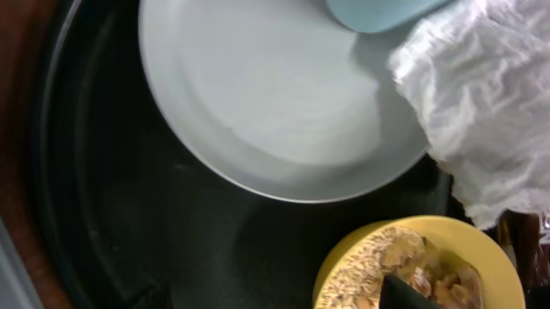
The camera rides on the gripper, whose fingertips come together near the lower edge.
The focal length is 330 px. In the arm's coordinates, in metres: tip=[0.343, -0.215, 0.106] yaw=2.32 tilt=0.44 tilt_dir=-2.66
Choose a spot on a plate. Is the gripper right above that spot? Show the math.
Plate: at (267, 101)
Spot straight below the gripper: (254, 227)
Error right in the picture ~ 0.006 m
Error up in the picture ~ 0.079 m
Picture right, in the arm's axes = (cos(yaw), sin(yaw)) = (cos(2.32), sin(2.32)) = (-0.681, 0.732)
Picture up, in the arm's axes = (-sin(yaw), cos(yaw)) = (-0.732, -0.681)
Move = error right * picture right + error up * picture up = 0.006 * (-0.681, 0.732) + 0.079 * (-0.732, -0.681) = (-0.062, -0.049) m
New position = tip + move = (0.343, -0.215) + (-0.062, -0.049) = (0.281, -0.264) m
Length of the move = sqrt((-0.062)**2 + (-0.049)**2) = 0.079 m
Lined up (within 0.02 m)? 0.079 >= 0.02, so no
